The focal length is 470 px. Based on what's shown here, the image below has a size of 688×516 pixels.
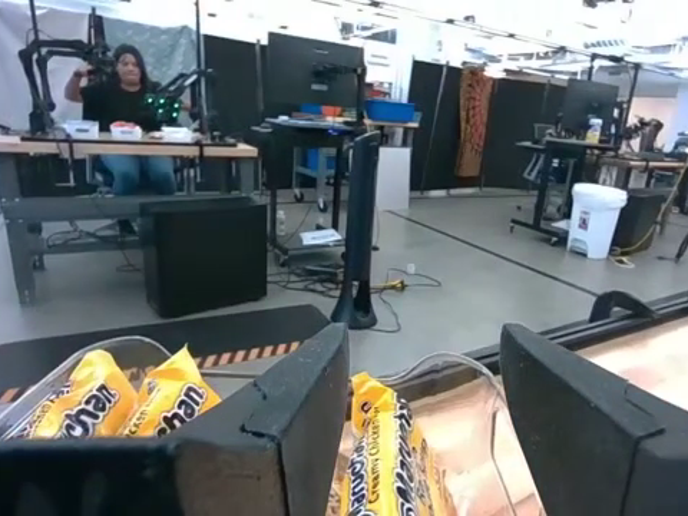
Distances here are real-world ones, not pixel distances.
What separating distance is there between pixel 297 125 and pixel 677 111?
15.734 feet

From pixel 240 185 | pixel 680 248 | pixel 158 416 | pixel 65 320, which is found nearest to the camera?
pixel 158 416

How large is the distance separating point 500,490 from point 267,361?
6.150 ft

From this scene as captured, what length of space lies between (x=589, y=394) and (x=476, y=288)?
3.204m

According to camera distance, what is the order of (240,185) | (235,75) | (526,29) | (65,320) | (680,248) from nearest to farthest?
(65,320) → (240,185) → (235,75) → (680,248) → (526,29)

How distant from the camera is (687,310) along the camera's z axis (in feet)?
2.126

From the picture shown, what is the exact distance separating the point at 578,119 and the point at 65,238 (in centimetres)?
391.3

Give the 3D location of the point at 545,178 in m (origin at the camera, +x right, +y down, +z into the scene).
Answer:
(1.873, -0.740, 4.169)

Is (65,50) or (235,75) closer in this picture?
(65,50)

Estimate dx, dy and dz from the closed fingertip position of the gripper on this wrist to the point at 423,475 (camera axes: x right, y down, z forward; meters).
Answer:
(0.021, 0.091, 0.126)

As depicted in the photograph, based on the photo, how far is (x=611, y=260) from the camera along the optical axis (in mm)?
3877

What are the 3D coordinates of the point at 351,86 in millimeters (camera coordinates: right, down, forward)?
(47, -931, 2533)

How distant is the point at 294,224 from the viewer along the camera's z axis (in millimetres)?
3858

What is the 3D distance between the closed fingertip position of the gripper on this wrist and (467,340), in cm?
245.3

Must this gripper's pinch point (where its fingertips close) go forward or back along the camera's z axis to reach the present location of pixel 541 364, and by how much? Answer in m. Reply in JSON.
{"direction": "back", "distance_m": 0.028}

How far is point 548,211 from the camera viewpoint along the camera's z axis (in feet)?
15.462

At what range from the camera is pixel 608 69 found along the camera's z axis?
509.6 centimetres

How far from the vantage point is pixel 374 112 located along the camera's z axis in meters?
3.817

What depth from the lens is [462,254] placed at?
3888mm

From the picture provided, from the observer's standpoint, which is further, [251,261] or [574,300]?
[574,300]

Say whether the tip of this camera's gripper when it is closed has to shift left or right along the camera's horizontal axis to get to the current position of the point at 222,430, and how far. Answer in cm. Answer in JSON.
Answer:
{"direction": "left", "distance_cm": 3.5}

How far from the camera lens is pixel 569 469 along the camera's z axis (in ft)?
0.233

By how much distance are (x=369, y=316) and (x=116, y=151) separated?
1505mm

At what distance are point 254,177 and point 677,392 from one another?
8.381 feet

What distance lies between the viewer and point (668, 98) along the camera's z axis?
4.971m

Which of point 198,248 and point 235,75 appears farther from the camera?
point 235,75

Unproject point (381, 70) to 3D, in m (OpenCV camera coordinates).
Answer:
(0.384, -1.856, 4.597)
